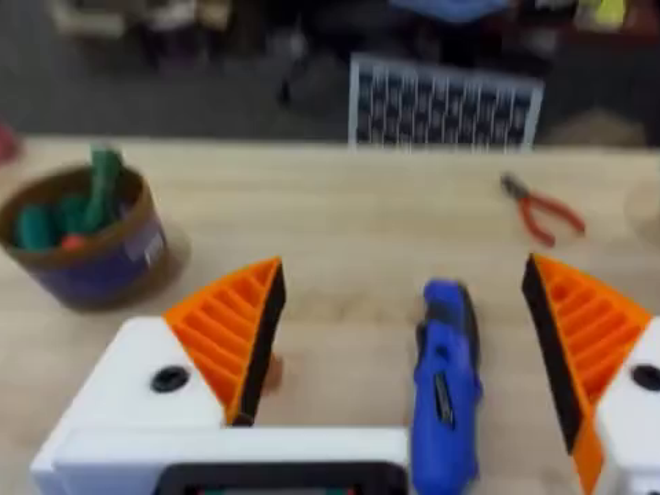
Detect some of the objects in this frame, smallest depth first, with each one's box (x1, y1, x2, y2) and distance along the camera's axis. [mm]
1. blue cordless screwdriver: [411, 279, 483, 495], 391 mm
2. green toy: [15, 205, 58, 250], 473 mm
3. small orange object: [59, 234, 87, 250], 482 mm
4. green toy: [80, 147, 122, 234], 485 mm
5. green toy: [54, 194, 88, 234], 509 mm
6. red pliers: [500, 173, 586, 246], 617 mm

